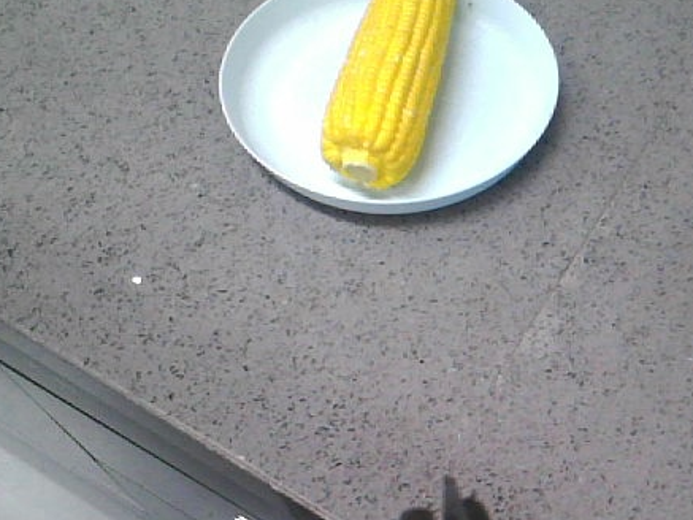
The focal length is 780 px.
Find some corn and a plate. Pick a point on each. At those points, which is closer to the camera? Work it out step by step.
Corn: pixel (390, 78), depth ≈ 38.7 cm
Plate: pixel (284, 54), depth ≈ 45.7 cm
Compare the depths: 38.7 < 45.7
Closer: corn
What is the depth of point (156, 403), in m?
0.351
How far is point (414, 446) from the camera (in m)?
0.343
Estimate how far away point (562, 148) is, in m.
0.432
